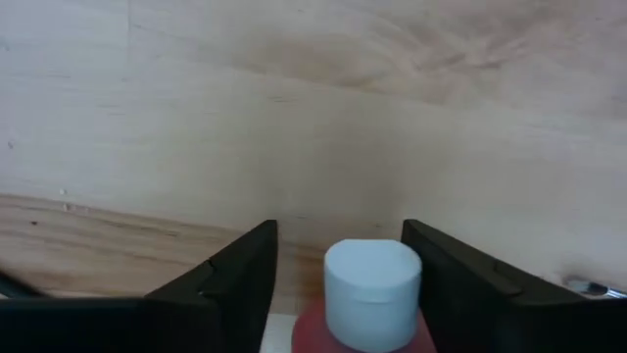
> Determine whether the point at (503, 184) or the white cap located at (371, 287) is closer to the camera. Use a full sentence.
Between the white cap located at (371, 287) and the point at (503, 184), the nearer to the camera turns out to be the white cap located at (371, 287).
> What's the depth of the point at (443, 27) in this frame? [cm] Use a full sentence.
Seen from the camera, the point at (443, 27) lies at a depth of 9.6 centimetres.
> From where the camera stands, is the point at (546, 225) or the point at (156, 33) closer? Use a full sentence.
For the point at (546, 225) versus the point at (156, 33), closer to the camera is the point at (156, 33).
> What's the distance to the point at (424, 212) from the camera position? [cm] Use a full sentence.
The range from the camera to the point at (424, 212) is 11.5 centimetres.
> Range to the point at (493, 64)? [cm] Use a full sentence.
From the viewpoint of this photo, the point at (493, 64) is 10.0 centimetres away.
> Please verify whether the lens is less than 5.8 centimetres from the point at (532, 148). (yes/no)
No
